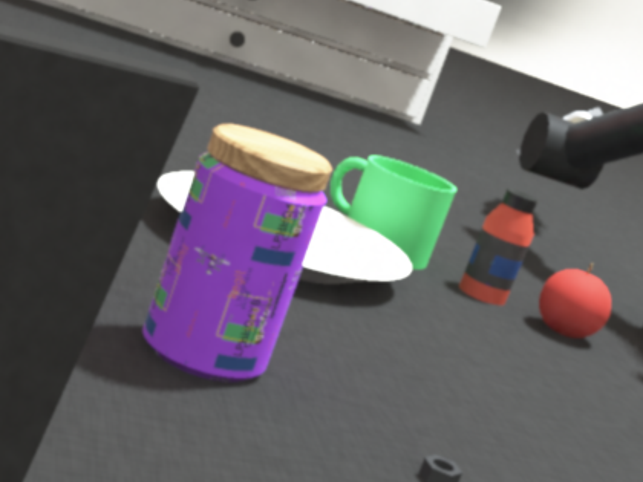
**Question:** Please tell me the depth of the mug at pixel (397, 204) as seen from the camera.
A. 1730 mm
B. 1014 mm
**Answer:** B

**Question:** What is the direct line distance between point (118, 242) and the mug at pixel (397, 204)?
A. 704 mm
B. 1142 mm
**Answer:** A

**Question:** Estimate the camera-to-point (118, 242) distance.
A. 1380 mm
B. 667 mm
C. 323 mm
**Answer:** C

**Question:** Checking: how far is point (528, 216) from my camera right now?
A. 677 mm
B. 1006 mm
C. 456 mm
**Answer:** B

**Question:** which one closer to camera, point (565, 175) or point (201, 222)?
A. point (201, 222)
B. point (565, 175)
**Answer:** A

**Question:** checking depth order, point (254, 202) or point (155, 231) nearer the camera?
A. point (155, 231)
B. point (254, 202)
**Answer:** B

